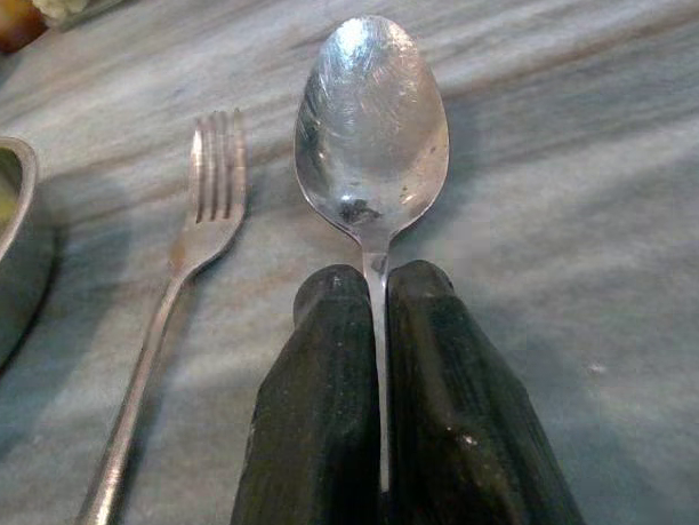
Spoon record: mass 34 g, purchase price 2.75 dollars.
Determine whether the surface at (x=431, y=443) is located at a distance greater than 10 centimetres from the camera.
No
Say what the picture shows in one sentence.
A black two-fingered gripper holds a metal spoon by its handle over a streaked grey surface, with a fork lying to the left and part of a metal container at the left edge.
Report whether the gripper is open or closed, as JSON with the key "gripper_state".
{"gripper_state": "closed"}
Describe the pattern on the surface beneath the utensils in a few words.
Grey and brownish marble-like streaks
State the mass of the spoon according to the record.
The spoon's mass is 34 g.
